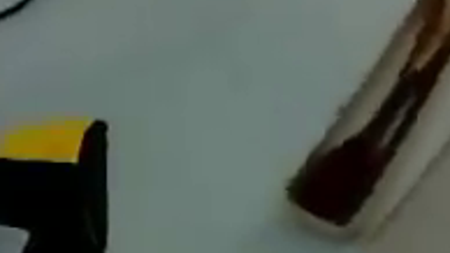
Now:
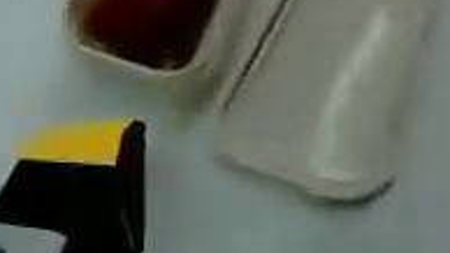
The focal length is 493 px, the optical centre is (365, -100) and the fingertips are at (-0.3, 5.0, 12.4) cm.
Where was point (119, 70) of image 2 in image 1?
[308, 221]
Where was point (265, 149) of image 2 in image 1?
out of view
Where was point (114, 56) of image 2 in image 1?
[307, 214]
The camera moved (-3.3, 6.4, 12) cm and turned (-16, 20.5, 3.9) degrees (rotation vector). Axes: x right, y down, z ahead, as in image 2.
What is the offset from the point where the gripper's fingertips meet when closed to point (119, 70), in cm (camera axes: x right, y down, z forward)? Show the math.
Match in image 1: (308, 221)
Lens distortion: too large to triangulate
Depth by eye ~ 13.5 cm
Right of the camera ~ -7.8 cm
Down from the camera ~ 5.4 cm
From the fingertips = (right, down, depth) - fingertips = (-7.8, 5.4, 13.5) - (-0.3, 5.0, 12.4) = (-7.5, 0.4, 1.1) cm
If I closed now, would that point be between the fingertips? no
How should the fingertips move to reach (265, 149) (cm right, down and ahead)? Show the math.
Match in image 1: out of view, so can't triangulate
Depth by eye ~ 13.1 cm
Right of the camera ~ -3.0 cm
Down from the camera ~ 7.4 cm
From the fingertips = (right, down, depth) - fingertips = (-3.0, 7.4, 13.1) - (-0.3, 5.0, 12.4) = (-2.7, 2.4, 0.7) cm
If I closed now, would that point be between the fingertips? no
